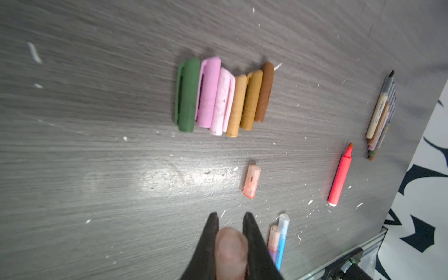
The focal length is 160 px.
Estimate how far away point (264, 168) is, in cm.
20.8
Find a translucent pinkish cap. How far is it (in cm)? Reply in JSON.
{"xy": [229, 252], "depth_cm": 6.0}
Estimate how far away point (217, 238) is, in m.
0.066
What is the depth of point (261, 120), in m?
0.170
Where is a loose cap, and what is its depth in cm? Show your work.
Position in the image: (251, 181)
Opposite edges: (247, 197), (255, 165)
Apparent size = √((255 - 247)² + (197 - 165)²) = 33 px
Real size ≈ 3.8 cm
Distance = focal length × real size / apparent size = 160 × 3.8 / 33 = 18.4 cm
